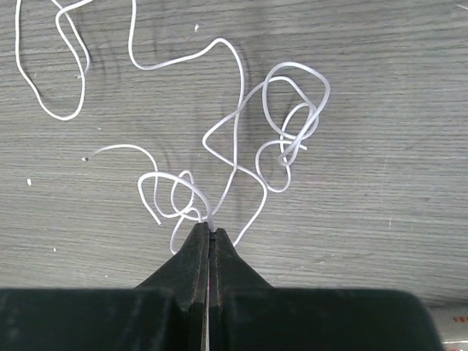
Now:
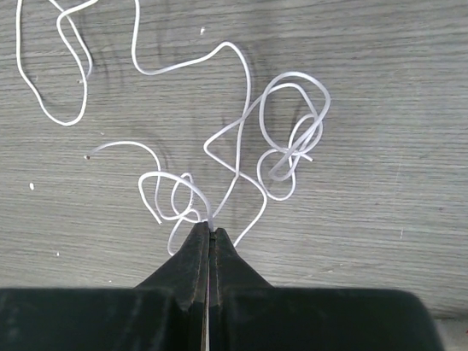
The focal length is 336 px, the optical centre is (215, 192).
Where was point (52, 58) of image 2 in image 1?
[50, 55]
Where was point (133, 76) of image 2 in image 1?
[130, 72]
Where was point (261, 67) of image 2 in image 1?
[253, 62]
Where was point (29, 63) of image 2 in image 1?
[28, 60]
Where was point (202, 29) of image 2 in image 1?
[196, 26]
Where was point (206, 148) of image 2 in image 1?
[203, 141]
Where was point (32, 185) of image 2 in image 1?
[29, 181]
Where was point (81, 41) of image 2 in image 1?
[79, 38]
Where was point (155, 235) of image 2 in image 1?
[151, 229]
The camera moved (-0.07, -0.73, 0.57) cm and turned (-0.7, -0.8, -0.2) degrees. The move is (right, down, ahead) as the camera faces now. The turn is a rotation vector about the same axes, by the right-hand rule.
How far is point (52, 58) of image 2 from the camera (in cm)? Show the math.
In image 1: (50, 55)
Lens distortion: small
With the camera's turn undone = (50, 55) rotated by (0.7, 0.8, 0.2) degrees = (55, 51)
Shift in y = 51 - 58 = -7 px, too small to triangulate
Estimated depth ≈ 20.3 cm
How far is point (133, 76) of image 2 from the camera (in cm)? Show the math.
In image 1: (130, 72)
Lens distortion: small
With the camera's turn undone = (130, 72) rotated by (0.7, 0.8, 0.2) degrees = (135, 67)
Shift in y = 67 - 76 = -9 px, too small to triangulate
Estimated depth ≈ 19.5 cm
